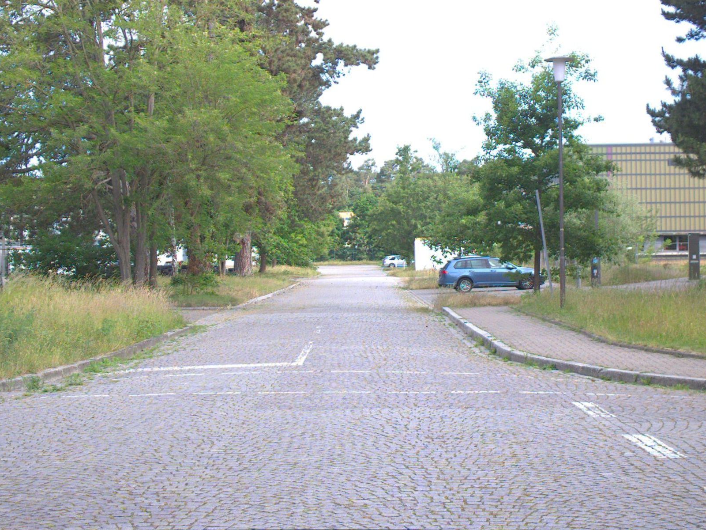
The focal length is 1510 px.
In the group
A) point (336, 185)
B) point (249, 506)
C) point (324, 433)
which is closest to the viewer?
point (249, 506)

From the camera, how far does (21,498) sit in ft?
30.2

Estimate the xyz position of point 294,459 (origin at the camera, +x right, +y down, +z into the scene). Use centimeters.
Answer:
(-42, 139, 1085)

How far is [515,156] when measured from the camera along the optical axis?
140ft

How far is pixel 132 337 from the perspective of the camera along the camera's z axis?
25.4 m

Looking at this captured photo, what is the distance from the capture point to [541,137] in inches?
1690

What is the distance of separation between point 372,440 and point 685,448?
7.99 feet

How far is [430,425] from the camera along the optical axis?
1308 cm

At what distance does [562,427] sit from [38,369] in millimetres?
8040

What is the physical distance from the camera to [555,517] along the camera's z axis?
27.8 feet

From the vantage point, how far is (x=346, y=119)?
7882 cm

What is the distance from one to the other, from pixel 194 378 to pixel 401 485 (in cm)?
899

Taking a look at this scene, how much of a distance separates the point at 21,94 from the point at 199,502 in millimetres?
39141

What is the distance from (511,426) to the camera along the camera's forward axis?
42.6 ft

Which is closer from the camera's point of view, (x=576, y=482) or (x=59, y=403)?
(x=576, y=482)

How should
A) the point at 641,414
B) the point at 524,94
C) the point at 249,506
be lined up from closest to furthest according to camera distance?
the point at 249,506
the point at 641,414
the point at 524,94

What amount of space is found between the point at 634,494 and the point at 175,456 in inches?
141

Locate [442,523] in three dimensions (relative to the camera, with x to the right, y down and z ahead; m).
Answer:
(0.49, 1.40, 8.26)

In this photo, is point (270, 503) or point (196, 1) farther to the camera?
point (196, 1)

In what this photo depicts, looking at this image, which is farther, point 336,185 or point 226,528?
point 336,185

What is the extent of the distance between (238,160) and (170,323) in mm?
15076

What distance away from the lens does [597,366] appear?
66.4ft

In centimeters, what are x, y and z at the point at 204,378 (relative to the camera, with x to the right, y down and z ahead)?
(-180, 137, 1832)
